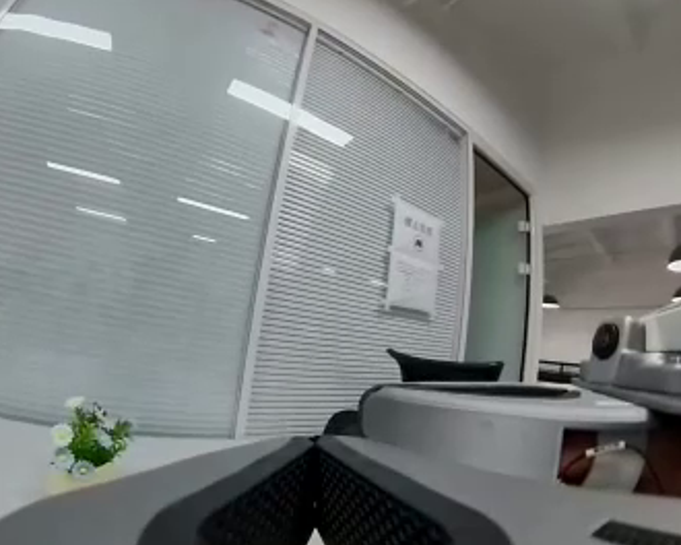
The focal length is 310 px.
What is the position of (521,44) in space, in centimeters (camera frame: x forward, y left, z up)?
(225.2, -165.2, 203.6)

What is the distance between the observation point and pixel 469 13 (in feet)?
6.575

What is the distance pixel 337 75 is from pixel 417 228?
2.630 feet

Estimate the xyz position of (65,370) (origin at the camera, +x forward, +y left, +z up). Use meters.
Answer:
(0.641, 0.745, -0.269)

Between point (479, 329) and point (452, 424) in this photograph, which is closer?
point (452, 424)

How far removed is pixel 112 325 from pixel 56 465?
0.488 metres

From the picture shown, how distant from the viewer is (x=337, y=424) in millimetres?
889

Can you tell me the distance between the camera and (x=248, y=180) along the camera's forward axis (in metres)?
1.005

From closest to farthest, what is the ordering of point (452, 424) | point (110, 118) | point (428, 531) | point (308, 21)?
point (428, 531)
point (452, 424)
point (110, 118)
point (308, 21)

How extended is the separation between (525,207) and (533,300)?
765 millimetres

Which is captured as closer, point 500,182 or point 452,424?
point 452,424

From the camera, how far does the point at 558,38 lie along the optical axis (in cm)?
209.7

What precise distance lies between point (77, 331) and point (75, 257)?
20.8cm

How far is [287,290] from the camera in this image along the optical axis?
1.054 m

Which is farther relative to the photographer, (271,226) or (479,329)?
(479,329)

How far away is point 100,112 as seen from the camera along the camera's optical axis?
2.416ft

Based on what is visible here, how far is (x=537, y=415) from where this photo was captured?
86mm

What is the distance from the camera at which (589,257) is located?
151.04 inches

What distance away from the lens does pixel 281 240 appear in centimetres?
105.9

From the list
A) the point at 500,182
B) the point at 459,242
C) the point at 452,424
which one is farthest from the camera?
the point at 500,182

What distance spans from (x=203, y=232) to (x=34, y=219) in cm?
50.1

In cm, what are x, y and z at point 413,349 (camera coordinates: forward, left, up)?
(138.3, -33.6, -35.1)

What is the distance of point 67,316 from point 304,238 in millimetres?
797
